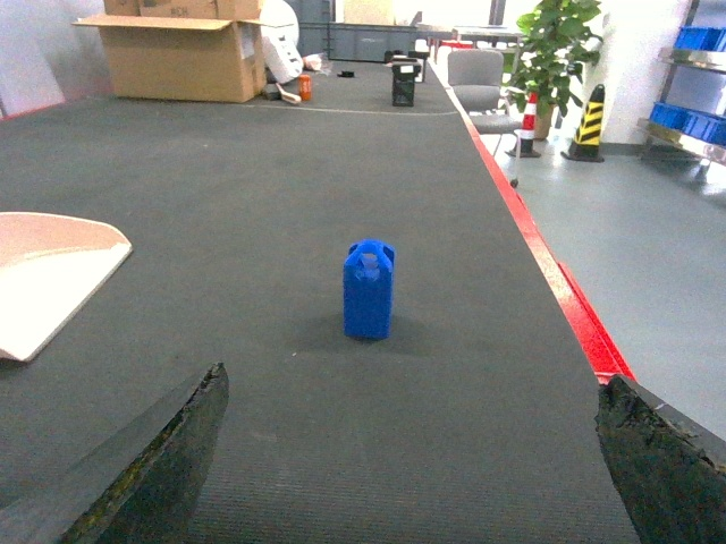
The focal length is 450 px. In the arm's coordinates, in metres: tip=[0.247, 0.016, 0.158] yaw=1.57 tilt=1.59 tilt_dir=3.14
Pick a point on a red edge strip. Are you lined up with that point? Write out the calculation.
Red edge strip: pixel (604, 356)
Spot straight below the gripper: below the image
Offset right in the image: about 0.210 m
Offset up in the image: about 0.274 m
Image right, in the arm's axes = (cos(yaw), sin(yaw)) = (cos(1.57), sin(1.57)) = (0.001, 1.000)
Image up, in the arm's axes = (-sin(yaw), cos(yaw)) = (-1.000, 0.001)
Move = offset right * image right + offset up * image up = 0.210 * (0.001, 1.000) + 0.274 * (-1.000, 0.001) = (-0.274, 0.210) m
New position = tip + move = (0.247, 0.016) + (-0.274, 0.210) = (-0.027, 0.226) m
Length of the move = sqrt((-0.274)^2 + 0.210^2) = 0.345 m
Lined up (within 0.02 m)? 0.345 >= 0.02, so no
